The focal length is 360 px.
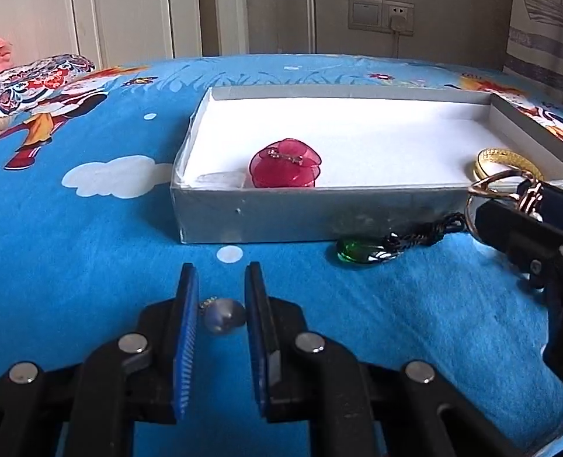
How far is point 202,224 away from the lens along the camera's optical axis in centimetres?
17.3

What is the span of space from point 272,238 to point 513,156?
0.691 feet

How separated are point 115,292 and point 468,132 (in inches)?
12.32

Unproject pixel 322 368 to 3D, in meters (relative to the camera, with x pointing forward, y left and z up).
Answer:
(0.075, -0.010, -0.031)

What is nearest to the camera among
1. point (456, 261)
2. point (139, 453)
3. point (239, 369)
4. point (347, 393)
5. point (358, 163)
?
point (347, 393)

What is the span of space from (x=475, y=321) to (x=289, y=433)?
3.70 inches

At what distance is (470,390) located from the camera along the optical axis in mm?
116

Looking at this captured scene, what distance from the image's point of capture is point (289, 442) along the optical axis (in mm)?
104

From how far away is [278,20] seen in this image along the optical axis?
0.821m

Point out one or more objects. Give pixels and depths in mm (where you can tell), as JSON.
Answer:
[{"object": "patterned pillow", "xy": [19, 89], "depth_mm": 540}, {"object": "small clear bead", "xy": [223, 317]}, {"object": "blue cartoon cloth", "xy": [19, 247], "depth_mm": 168}]

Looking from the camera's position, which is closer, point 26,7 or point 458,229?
point 458,229

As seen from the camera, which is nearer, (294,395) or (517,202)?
(294,395)

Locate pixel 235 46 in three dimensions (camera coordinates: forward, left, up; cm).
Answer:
(82.2, 10.5, 45.8)

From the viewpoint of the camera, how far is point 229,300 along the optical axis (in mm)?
121

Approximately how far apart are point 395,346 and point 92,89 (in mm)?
459

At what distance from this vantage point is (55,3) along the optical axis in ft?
2.529

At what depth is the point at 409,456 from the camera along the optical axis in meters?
0.060

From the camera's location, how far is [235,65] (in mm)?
484
